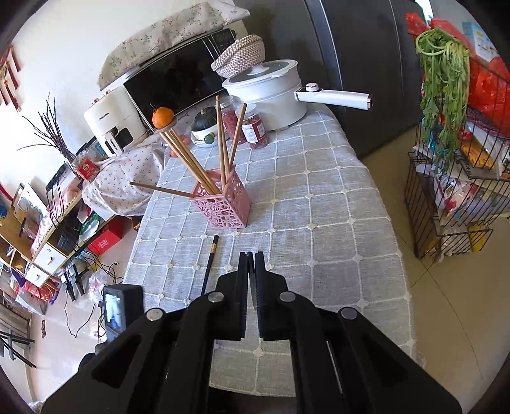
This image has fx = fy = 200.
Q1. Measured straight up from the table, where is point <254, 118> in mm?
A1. 94

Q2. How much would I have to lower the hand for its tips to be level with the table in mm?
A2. 178

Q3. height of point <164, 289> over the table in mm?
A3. 0

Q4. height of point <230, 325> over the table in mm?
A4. 219

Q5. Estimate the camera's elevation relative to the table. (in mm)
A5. 293

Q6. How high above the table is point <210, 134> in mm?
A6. 71

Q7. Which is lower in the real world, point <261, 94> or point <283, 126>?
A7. point <283, 126>

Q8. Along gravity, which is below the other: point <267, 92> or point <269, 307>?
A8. point <267, 92>

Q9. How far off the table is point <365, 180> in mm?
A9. 0

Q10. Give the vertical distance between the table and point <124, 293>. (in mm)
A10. 168

